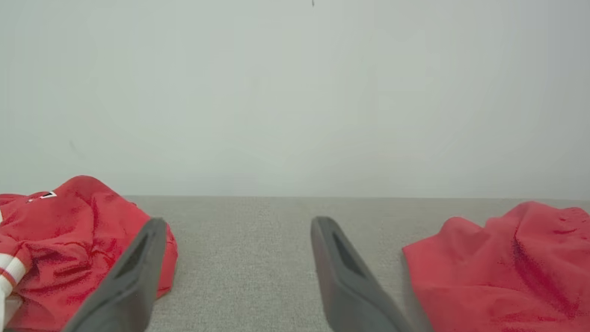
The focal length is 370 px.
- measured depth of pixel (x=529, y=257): 12 inches.
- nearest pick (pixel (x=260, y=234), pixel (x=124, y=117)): Pixel (x=260, y=234).
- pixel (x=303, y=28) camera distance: 24 inches.
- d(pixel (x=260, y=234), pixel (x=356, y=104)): 14 inches.
